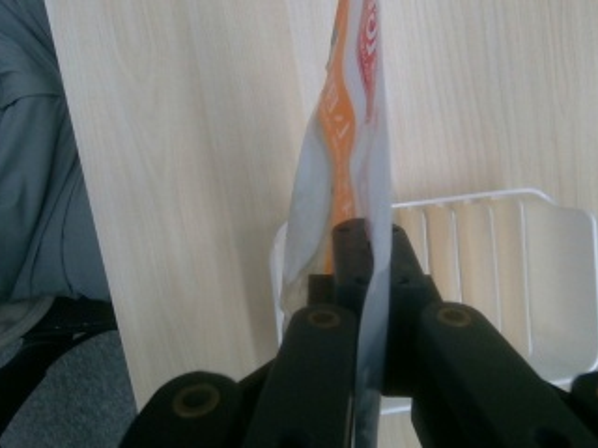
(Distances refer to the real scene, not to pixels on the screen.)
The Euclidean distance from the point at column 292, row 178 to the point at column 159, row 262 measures 13.6 cm.
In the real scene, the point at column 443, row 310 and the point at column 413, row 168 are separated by 29.9 cm, point to point.
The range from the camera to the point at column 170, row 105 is 34.6 cm.
